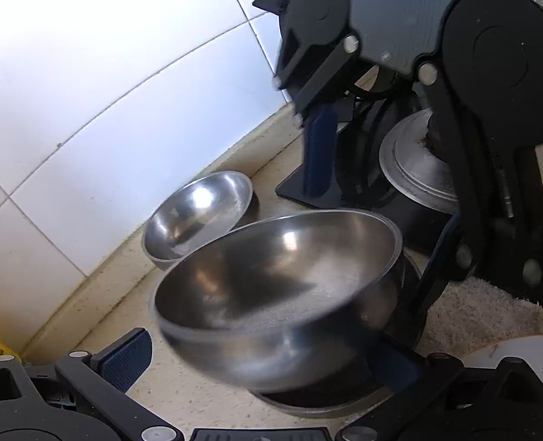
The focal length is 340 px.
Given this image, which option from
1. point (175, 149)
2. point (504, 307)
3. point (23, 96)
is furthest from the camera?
point (175, 149)

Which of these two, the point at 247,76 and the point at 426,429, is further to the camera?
the point at 247,76

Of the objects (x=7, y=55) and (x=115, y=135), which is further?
(x=115, y=135)

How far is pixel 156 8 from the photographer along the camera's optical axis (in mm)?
257

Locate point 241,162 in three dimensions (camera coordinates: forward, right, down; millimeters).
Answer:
(369, -33, -64)

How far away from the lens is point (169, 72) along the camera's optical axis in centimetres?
28.8

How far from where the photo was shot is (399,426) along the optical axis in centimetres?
5.7

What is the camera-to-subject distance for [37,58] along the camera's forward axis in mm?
206

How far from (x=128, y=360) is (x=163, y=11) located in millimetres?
297

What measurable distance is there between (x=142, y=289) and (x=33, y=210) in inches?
5.52

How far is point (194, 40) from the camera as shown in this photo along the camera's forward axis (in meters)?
0.292

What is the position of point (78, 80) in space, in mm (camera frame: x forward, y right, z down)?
(236, -161, -123)

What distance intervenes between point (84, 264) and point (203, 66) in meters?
0.223

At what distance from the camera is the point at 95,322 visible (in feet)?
0.996

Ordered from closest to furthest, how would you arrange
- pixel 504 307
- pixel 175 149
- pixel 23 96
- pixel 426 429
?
pixel 426 429
pixel 504 307
pixel 23 96
pixel 175 149

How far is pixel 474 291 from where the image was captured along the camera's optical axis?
184 millimetres

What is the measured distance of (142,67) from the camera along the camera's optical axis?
0.886ft

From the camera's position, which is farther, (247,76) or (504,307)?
(247,76)

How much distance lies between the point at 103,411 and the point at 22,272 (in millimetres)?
262

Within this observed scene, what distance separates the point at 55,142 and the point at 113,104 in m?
0.060

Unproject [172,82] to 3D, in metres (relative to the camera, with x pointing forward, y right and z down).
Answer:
(0.293, -0.092, -0.132)

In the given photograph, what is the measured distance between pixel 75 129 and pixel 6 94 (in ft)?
0.239

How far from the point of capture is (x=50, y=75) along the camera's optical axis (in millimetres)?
219
